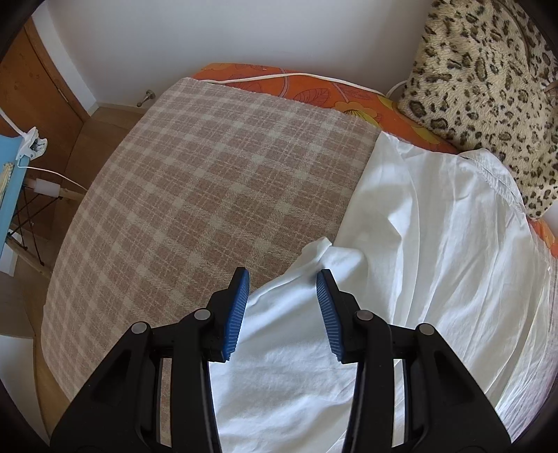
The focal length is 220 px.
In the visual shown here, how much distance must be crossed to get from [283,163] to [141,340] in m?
0.193

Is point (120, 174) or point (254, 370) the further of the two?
point (120, 174)

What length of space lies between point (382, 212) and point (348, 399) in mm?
150

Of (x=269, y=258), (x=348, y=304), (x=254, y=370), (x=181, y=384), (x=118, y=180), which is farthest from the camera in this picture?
(x=118, y=180)

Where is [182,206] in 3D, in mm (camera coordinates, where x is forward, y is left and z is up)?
(200, 98, 14)

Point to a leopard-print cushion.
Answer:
[488,80]

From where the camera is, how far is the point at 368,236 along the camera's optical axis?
0.494 ft

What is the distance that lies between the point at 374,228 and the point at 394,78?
0.302 meters

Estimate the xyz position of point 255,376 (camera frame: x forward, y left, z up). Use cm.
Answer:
(13.2, 1.9, -11.9)

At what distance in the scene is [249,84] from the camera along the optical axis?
0.276m

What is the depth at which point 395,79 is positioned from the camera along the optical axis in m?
0.270

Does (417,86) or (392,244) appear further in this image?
(417,86)

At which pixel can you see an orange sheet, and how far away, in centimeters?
(314, 87), 26.6 centimeters

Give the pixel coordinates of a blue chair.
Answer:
(13, 200)

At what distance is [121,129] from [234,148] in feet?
3.287

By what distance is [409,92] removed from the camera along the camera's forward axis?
21.4 centimetres

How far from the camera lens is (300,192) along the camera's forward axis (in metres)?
0.199

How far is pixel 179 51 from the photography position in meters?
0.390

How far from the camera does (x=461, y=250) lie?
16.2cm

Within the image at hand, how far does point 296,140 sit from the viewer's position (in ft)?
0.731
